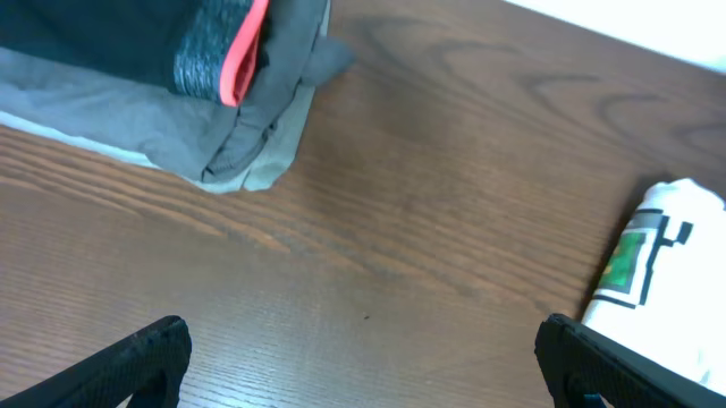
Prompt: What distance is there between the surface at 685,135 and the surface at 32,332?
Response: ~69.4 cm

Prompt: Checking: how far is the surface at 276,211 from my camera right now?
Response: ~34.3 cm

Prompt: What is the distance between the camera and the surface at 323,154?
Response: ~36.2 cm

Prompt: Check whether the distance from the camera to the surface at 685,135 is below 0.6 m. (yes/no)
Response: Yes

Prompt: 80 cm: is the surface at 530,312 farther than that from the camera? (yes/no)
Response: No

